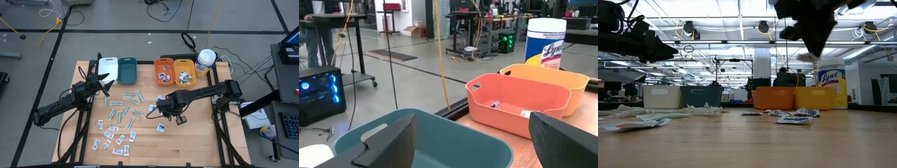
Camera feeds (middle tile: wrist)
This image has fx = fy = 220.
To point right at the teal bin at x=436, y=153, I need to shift 36 mm left and 169 mm down.
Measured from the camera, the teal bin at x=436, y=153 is 343 mm away.
